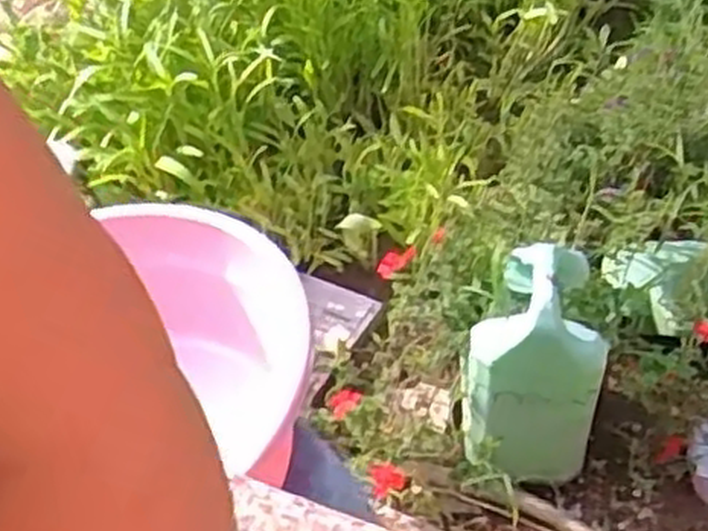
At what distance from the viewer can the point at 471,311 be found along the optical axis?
120.8cm

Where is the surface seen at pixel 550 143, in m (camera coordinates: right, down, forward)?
(0.313, -0.194, 1.472)

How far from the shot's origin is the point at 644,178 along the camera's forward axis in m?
1.378

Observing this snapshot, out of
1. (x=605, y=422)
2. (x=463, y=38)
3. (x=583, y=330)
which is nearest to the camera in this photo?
(x=583, y=330)

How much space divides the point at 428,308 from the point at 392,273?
0.321 feet

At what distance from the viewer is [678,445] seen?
122.9 cm

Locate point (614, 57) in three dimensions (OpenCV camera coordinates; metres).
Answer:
(0.458, -0.367, 1.620)

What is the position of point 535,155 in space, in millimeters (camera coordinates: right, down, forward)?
(289, -175, 1474)

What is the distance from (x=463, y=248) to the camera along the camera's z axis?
1.251 metres

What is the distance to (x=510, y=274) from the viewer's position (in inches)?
46.37

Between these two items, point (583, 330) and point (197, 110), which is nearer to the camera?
point (583, 330)

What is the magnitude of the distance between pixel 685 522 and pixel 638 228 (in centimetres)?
40.5

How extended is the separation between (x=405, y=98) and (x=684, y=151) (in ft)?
2.121

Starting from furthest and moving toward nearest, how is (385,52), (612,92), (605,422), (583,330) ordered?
(385,52)
(612,92)
(605,422)
(583,330)

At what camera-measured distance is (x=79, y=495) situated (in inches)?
8.67

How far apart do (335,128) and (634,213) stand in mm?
567

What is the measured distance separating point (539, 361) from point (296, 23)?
890mm

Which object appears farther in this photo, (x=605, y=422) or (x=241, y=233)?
(x=605, y=422)

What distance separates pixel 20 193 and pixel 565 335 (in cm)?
92.2

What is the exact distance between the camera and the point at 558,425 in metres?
1.151

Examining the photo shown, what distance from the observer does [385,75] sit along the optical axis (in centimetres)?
179.6

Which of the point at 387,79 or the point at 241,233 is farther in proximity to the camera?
the point at 387,79

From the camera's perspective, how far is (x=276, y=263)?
79.7 centimetres
